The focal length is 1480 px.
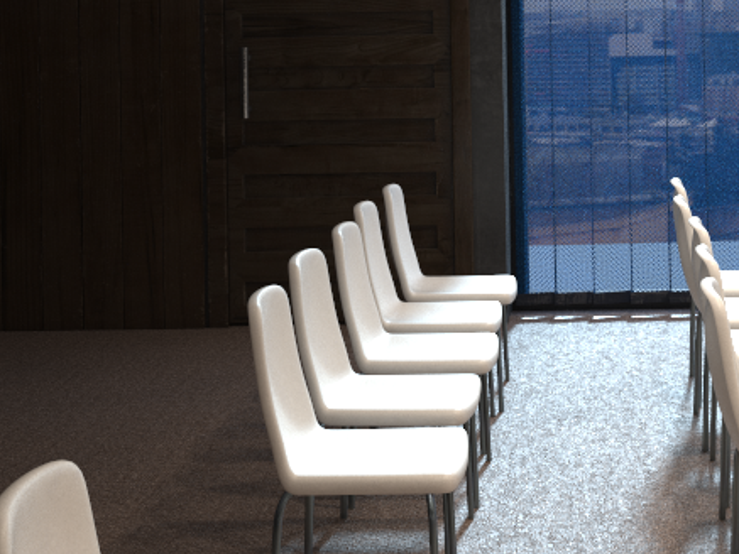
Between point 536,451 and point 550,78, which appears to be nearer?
point 536,451

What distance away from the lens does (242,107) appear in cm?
785

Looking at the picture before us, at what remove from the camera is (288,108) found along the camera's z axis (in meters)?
7.91

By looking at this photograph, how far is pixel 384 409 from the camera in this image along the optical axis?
4492 mm

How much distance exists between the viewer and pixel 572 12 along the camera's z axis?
25.6 ft

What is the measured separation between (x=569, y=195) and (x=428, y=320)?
2366mm

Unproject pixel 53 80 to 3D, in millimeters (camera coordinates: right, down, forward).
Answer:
(-1662, -1047, 8045)

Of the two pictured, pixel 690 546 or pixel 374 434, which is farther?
pixel 690 546

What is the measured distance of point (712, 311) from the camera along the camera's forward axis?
3733mm

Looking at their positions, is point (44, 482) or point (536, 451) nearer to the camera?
point (44, 482)

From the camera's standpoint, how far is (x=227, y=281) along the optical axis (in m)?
8.10

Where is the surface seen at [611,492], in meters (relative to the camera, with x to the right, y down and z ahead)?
(0.82, 0.72, 5.15)

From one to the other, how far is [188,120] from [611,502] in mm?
3741

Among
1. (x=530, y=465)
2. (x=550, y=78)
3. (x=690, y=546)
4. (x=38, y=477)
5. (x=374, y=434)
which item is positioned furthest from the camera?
(x=550, y=78)

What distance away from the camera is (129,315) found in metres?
8.19

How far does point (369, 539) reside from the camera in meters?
4.85

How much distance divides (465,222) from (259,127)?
120cm

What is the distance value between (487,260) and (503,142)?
0.62 meters

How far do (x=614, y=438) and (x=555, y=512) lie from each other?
0.86 m

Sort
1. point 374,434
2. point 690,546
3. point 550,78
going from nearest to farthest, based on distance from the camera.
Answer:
point 374,434 < point 690,546 < point 550,78

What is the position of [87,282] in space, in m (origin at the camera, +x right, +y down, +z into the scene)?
(-1.47, 0.01, 8.20)

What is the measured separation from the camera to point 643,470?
536cm

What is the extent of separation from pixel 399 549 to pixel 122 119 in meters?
3.92
